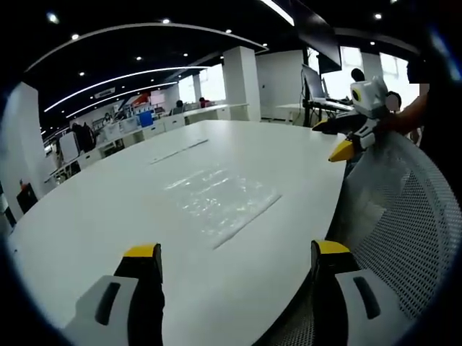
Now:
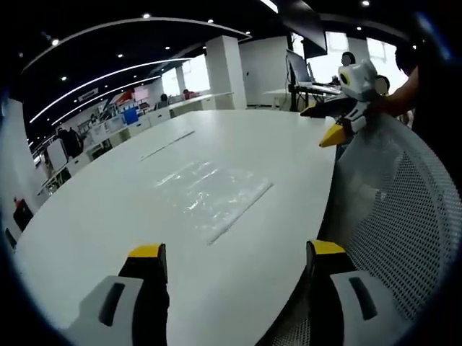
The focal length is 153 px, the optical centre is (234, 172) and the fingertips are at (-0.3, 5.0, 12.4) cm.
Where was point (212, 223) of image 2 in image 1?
[219, 228]
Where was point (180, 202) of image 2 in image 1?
[188, 207]
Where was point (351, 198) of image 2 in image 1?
[357, 217]
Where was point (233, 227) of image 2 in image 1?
[239, 233]
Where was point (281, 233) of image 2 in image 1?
[287, 243]
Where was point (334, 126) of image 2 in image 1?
[344, 142]
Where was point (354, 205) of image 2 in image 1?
[359, 223]
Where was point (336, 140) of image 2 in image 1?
[345, 155]
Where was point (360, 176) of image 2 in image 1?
[367, 194]
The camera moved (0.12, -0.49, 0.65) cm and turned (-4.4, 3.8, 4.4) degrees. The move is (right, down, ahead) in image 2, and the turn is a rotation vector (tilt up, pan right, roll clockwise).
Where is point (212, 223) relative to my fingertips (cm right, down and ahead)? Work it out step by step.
In image 1: (219, 228)
Lens distortion: small
With the camera's turn undone = (219, 228) rotated by (4.4, -3.8, -4.4) degrees = (213, 217)
Parallax in y = 217 - 223 = -6 px, too small to triangulate
Depth by eye ≈ 23.0 cm
Right of the camera ≈ -3.5 cm
Down from the camera ≈ 7.9 cm
From the fingertips = (right, down, depth) - fingertips = (-3.5, 7.9, 23.0) - (-0.3, 5.0, 12.4) = (-3.2, 2.9, 10.6) cm
Between the fingers? no
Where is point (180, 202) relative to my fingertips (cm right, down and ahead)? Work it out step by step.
In image 1: (188, 207)
Lens distortion: small
With the camera's turn undone = (188, 207) rotated by (4.4, -3.8, -4.4) degrees = (180, 199)
Parallax in y = 199 - 202 = -3 px, too small to triangulate
Depth by eye ≈ 27.8 cm
Right of the camera ≈ -10.6 cm
Down from the camera ≈ 5.8 cm
From the fingertips = (right, down, depth) - fingertips = (-10.6, 5.8, 27.8) - (-0.3, 5.0, 12.4) = (-10.3, 0.8, 15.4) cm
Between the fingers? no
